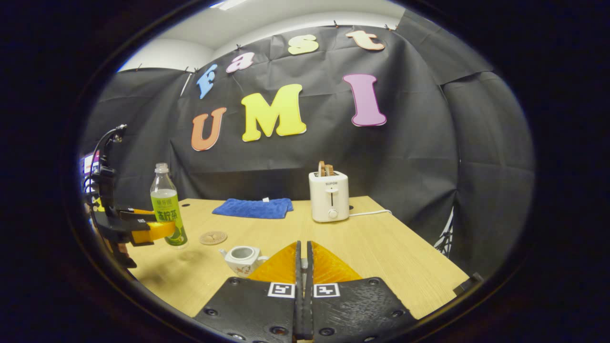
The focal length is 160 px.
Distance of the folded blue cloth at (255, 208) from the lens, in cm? 65.2 cm.
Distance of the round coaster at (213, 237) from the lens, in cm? 40.0 cm.
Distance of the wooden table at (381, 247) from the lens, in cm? 30.8 cm.
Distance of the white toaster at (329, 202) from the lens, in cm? 48.8 cm.
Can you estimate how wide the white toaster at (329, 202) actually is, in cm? 12.4 cm.
